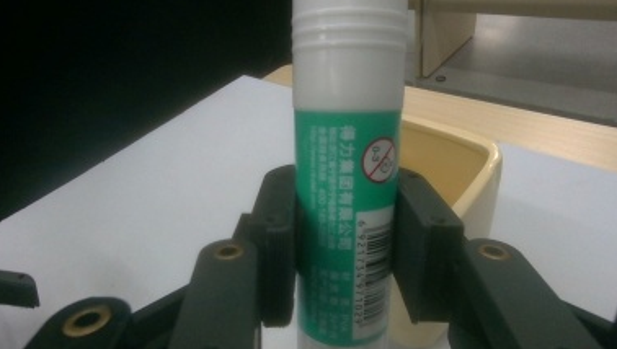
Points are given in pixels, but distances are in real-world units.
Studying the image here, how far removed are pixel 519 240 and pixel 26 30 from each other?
1.949 feet

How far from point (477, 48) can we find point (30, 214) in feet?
7.115

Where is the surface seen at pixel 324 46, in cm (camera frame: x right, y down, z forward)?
(0.3, -2.7, 7.4)

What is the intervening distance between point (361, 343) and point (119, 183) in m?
0.404

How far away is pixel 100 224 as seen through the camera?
36.6 centimetres

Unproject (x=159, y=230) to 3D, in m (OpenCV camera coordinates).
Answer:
(-0.144, 0.054, 0.343)

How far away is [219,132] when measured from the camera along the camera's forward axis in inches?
18.08

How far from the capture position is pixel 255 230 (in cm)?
7.2

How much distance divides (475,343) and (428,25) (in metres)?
1.845

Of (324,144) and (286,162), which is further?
(286,162)

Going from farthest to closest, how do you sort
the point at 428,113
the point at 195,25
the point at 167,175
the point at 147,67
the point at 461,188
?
the point at 195,25
the point at 147,67
the point at 428,113
the point at 167,175
the point at 461,188

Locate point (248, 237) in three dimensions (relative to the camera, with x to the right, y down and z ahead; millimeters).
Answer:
(-12, 13, 74)

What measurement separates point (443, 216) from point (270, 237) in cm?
3.6

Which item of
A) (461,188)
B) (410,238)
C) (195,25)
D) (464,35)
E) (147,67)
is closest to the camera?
(410,238)

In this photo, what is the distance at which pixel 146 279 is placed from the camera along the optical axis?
30.1 centimetres

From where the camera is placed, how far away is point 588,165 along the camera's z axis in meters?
0.331

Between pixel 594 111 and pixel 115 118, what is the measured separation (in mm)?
1692

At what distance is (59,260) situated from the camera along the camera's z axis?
0.338 metres

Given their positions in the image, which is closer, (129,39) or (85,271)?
(85,271)

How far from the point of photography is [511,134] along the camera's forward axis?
15.10 inches

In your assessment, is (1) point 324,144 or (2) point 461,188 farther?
(2) point 461,188

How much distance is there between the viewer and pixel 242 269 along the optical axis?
6.2 cm

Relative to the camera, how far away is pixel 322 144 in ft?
0.255
